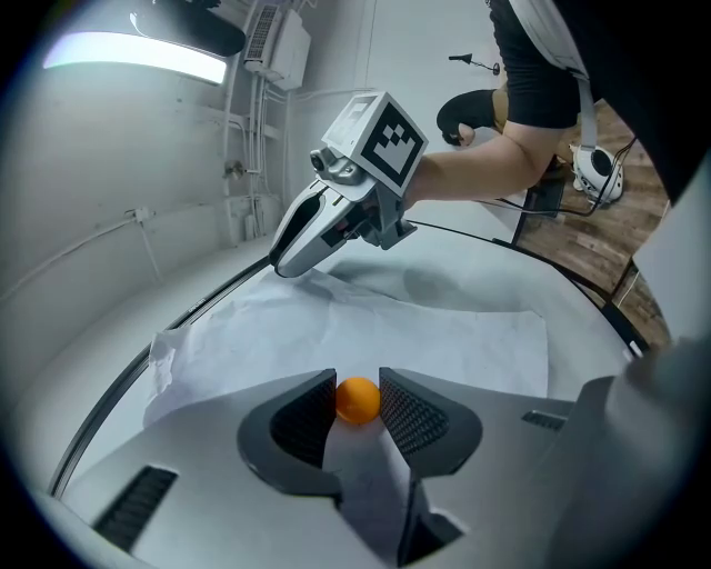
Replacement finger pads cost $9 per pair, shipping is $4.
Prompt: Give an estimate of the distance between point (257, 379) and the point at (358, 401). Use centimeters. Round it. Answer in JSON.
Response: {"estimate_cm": 7}

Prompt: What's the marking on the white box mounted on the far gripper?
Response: Black-and-white square fiducial-style pattern

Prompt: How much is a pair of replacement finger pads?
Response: $9

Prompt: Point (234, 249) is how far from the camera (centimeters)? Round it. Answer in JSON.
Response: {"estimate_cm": 142}

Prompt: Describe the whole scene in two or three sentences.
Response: A fisheye camera looks past a gripper's dark jaws, which hold a round orange object, toward a white table with a creased white sheet on it. A second handheld gripper with a black-and-white marker reaches in over the sheet, with a person's arm behind it. The room has white walls with pipes, a bright strip light and a wood-look floor.

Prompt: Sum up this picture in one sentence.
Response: A wide-angle view from a gripper holding a small orange ball over a white table, with a person's arm and a second gripper across from it.

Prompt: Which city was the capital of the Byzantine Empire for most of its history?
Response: Constantinople

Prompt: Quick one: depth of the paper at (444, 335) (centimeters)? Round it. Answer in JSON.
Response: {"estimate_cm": 14}

